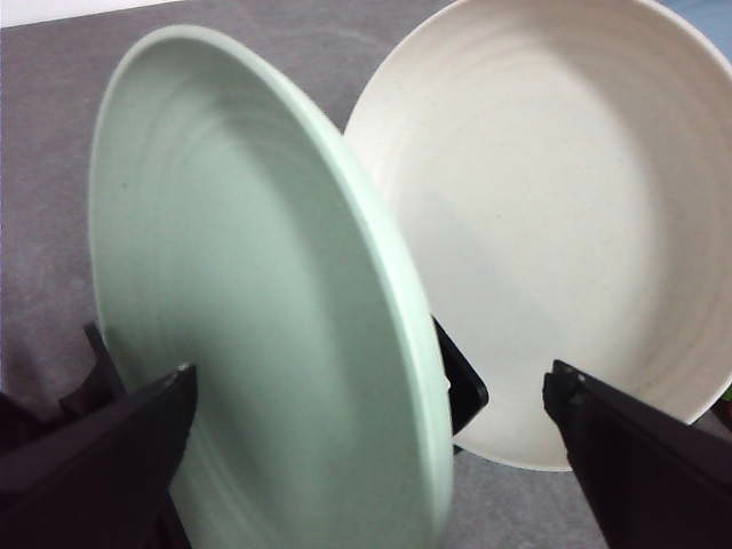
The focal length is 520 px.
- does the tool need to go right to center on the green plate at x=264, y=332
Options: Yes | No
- No
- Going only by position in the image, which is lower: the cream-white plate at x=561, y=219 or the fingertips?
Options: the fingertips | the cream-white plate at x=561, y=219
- the fingertips
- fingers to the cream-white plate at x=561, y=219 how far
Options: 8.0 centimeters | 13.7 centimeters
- 13.7 centimeters
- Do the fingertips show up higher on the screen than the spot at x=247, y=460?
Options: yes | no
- yes
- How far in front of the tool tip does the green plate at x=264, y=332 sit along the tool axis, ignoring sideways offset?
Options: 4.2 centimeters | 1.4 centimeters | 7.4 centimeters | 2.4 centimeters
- 4.2 centimeters
